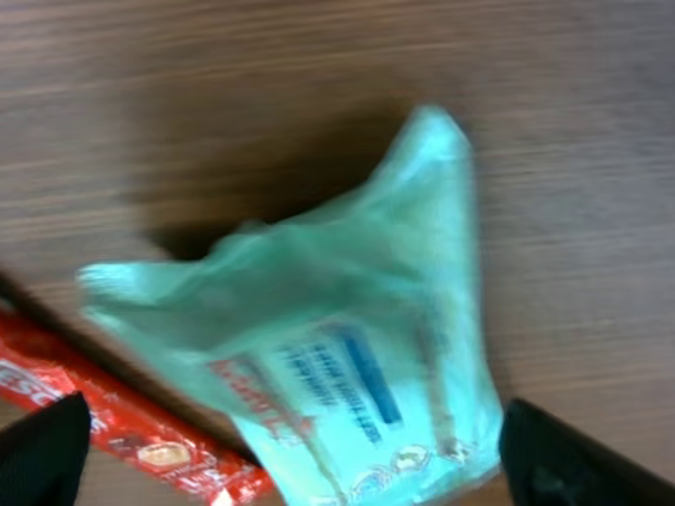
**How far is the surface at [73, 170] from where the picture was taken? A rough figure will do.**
0.10 metres

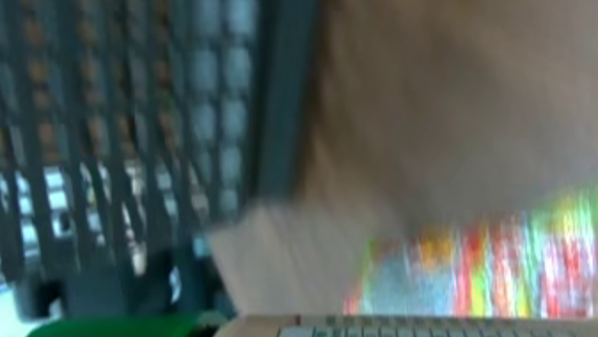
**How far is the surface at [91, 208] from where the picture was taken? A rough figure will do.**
0.39 metres

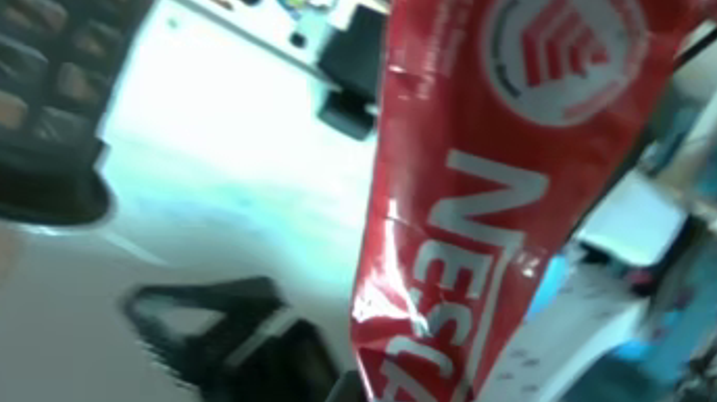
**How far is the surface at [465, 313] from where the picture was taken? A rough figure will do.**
0.08 metres

